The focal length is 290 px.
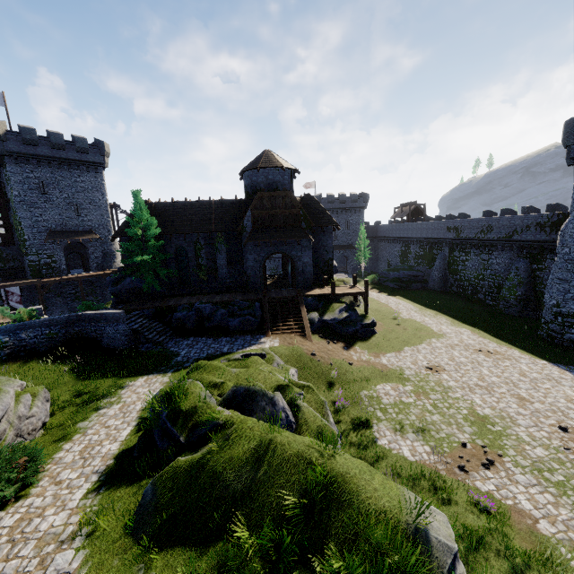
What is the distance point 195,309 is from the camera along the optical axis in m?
22.7

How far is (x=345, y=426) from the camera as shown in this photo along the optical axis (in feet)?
46.3

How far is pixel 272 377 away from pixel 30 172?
3938cm

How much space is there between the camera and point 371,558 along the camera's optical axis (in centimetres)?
565

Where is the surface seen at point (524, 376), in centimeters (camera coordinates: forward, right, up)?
(1777, 1468, -552)

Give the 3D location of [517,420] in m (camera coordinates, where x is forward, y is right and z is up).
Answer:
(13.91, 11.15, -6.45)

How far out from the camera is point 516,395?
623 inches

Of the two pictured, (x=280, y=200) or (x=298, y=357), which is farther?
(x=280, y=200)

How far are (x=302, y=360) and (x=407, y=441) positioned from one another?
7.63 m

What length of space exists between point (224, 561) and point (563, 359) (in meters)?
25.3

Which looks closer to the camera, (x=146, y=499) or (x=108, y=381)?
(x=146, y=499)

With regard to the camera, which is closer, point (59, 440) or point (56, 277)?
point (59, 440)

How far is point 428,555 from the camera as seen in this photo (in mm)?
5754

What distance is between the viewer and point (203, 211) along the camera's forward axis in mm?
28922

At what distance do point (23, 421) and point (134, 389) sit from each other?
444 centimetres

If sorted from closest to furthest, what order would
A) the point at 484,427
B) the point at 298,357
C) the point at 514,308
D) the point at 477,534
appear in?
the point at 477,534 → the point at 484,427 → the point at 298,357 → the point at 514,308

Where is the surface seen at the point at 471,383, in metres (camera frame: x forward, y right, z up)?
(17.28, 11.10, -5.81)

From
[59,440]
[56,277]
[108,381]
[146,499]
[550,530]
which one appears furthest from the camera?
[56,277]

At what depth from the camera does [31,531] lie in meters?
6.96

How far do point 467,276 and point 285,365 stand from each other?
3283 cm

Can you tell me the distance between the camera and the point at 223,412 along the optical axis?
32.5ft

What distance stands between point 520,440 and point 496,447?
130 centimetres

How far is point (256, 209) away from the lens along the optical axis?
84.6 feet
